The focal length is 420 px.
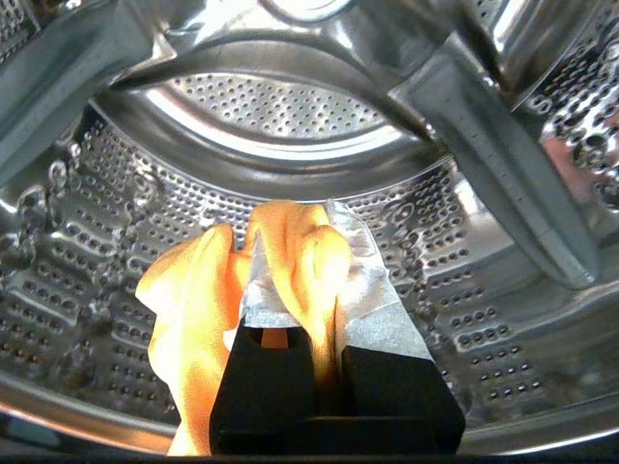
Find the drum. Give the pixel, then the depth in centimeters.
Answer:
(274, 109), 54.5 centimeters

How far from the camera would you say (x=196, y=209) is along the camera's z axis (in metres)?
0.523

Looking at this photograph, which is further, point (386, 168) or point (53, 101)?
point (386, 168)

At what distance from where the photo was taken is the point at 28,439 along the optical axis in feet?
0.666

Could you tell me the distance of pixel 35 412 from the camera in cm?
20.9

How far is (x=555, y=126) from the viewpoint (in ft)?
1.395

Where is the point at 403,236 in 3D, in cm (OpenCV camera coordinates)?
(10.9, 0.4, 49.6)

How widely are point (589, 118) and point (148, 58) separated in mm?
461

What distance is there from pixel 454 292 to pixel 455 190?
0.146 metres

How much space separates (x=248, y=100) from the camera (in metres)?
0.534

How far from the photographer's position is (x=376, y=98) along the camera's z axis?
53.5 cm

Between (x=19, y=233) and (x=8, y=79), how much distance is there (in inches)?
5.28

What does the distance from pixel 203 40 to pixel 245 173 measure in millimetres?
173

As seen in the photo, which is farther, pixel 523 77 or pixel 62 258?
pixel 523 77

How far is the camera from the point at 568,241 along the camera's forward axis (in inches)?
13.64

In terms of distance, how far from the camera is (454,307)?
391mm

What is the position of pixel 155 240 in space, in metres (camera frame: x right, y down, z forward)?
(-0.171, 0.009, 0.446)
